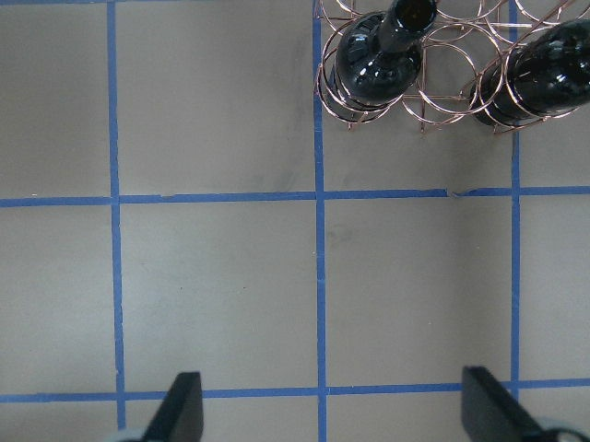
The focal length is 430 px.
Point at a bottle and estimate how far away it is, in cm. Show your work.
Pixel: (378, 63)
Endpoints: (341, 39), (420, 62)
Apparent size = sqrt((420 - 341)^2 + (62 - 39)^2) = 82 px
Real size: about 6.7 cm
Depth = focal length * real size / apparent size = 430 * 6.7 / 82 = 35.1 cm
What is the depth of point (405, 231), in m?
0.516
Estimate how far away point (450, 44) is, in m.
0.473
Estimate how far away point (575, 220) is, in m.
0.520
